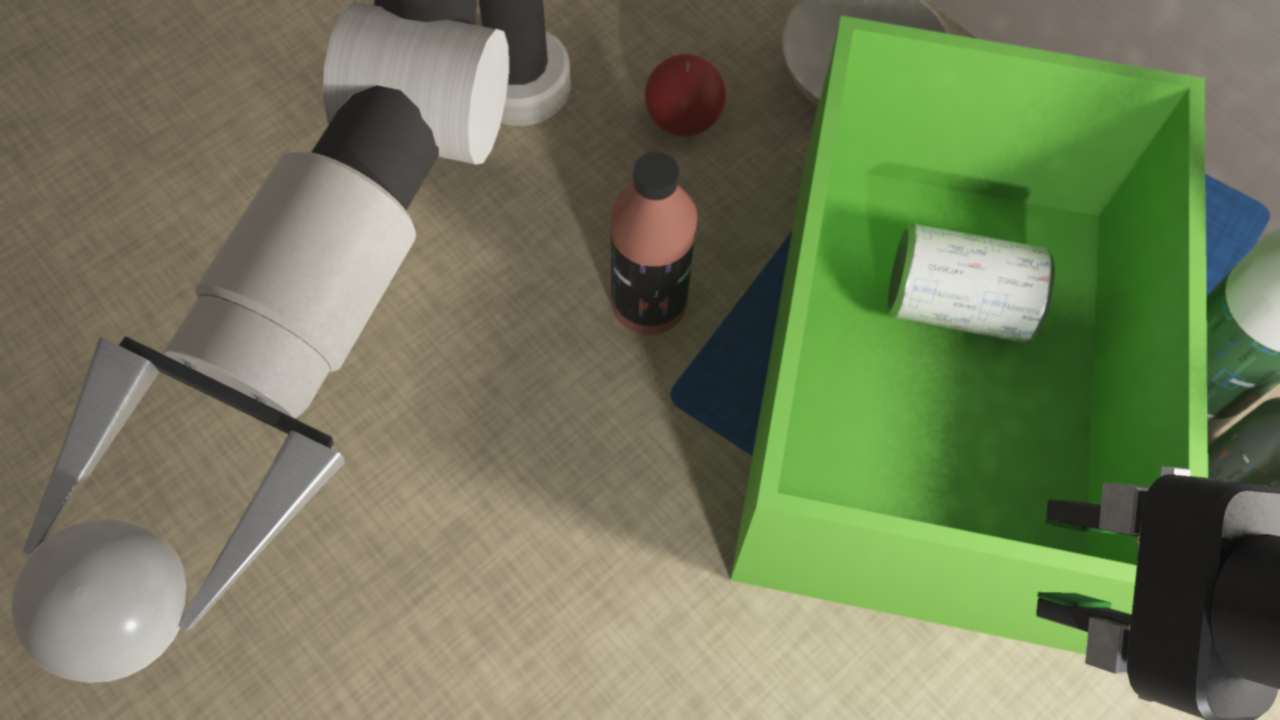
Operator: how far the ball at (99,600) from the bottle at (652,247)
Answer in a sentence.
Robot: distance from the ball at (99,600) to the bottle at (652,247) is roughly 44.2 cm
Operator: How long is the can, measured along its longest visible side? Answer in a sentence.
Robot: The true length of the can, not its pixel size, is 11.7 cm.
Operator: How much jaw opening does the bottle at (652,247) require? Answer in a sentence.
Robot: The true width of the bottle at (652,247) is 5.8 cm.
